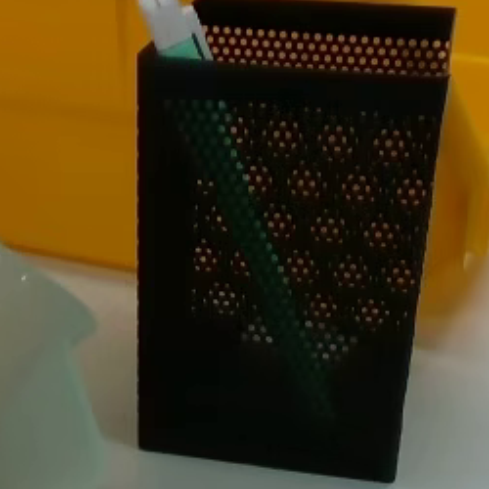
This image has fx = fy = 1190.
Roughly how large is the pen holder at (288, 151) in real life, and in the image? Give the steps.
Real span ≈ 12.8 cm
Edge pixels: (241, 460), (303, 1)
Span in pixels = √((303 - 241)² + (460 - 1)²) = 463 px
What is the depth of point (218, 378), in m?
0.316
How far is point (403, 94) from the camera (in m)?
0.268
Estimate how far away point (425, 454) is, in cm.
33.4
